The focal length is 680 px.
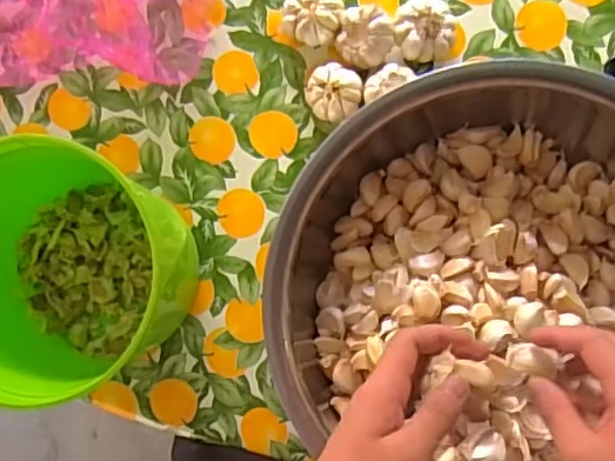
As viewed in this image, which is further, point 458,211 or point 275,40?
point 275,40

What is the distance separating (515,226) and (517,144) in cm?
7.9

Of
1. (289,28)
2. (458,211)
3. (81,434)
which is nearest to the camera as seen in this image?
(458,211)

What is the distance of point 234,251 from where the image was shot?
2.231 feet

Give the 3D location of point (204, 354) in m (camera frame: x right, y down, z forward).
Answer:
(-0.102, 0.123, 0.679)

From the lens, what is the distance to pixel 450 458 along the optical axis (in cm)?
55.2

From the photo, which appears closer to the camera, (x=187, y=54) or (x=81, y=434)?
(x=187, y=54)

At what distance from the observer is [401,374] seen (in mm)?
440

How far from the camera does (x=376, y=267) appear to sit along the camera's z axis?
1.970ft

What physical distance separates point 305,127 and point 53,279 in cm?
28.9

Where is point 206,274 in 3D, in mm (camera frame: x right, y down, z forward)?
(-100, 44, 682)

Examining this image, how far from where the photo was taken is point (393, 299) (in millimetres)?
571

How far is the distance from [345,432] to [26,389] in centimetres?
33.5

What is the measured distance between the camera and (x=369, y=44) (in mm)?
636

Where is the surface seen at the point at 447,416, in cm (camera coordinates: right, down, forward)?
(8.9, 11.8, 42.8)

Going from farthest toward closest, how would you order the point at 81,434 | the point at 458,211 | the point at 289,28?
the point at 81,434 → the point at 289,28 → the point at 458,211

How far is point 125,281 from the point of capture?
685mm

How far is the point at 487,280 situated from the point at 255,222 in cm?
23.8

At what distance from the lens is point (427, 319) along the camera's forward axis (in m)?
0.549

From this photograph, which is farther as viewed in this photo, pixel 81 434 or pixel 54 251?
pixel 81 434

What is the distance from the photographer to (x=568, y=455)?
1.350 feet

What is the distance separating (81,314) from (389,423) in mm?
383

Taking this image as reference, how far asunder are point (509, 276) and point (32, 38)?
527 millimetres
